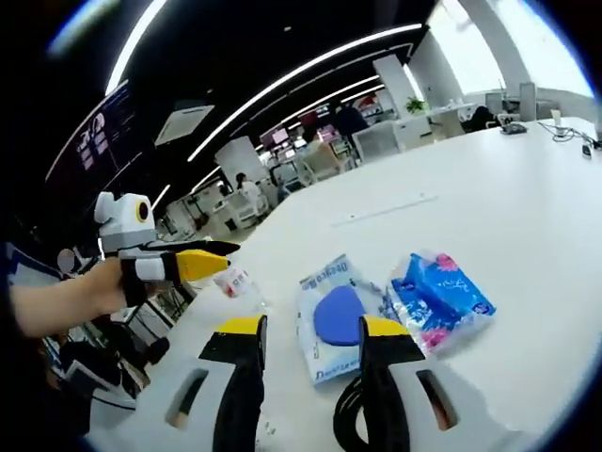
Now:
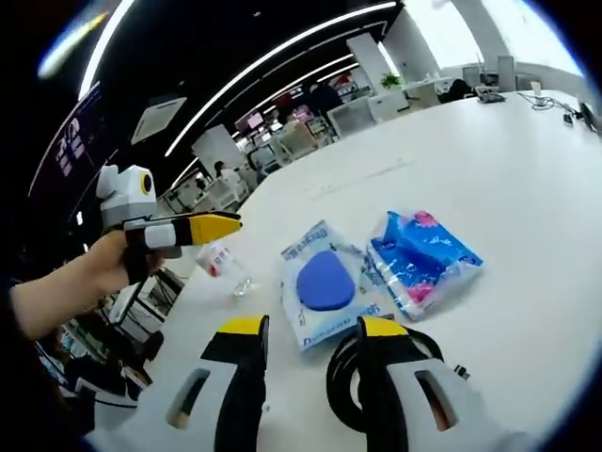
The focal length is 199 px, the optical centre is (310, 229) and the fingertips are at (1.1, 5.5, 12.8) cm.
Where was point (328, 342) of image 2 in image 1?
[340, 378]
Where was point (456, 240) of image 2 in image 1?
[473, 286]
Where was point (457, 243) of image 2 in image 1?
[474, 289]
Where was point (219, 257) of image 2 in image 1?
[237, 279]
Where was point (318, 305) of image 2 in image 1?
[333, 340]
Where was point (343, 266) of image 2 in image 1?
[361, 303]
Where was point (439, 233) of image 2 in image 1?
[458, 277]
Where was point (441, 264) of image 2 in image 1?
[456, 312]
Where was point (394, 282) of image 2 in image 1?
[410, 324]
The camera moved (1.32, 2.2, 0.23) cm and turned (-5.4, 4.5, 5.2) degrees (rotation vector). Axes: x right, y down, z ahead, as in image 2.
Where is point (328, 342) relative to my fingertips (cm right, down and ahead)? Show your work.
Match in image 1: (340, 378)
Lens distortion: too large to triangulate
Depth by eye ≈ 19.7 cm
Right of the camera ≈ 2.0 cm
Down from the camera ≈ 12.7 cm
From the fingertips = (right, down, depth) − fingertips = (2.0, 12.7, 19.7) − (1.1, 5.5, 12.8) = (0.9, 7.2, 6.9) cm
Is that point where the fingertips would close? no
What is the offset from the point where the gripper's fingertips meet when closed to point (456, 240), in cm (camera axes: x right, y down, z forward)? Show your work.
Match in image 1: (473, 286)
Lens distortion: too large to triangulate
Depth by eye ≈ 19.3 cm
Right of the camera ≈ 17.7 cm
Down from the camera ≈ 1.3 cm
From the fingertips = (right, down, depth) − fingertips = (17.7, 1.3, 19.3) − (1.1, 5.5, 12.8) = (16.6, -4.2, 6.5) cm
Is that point where the fingertips would close? no
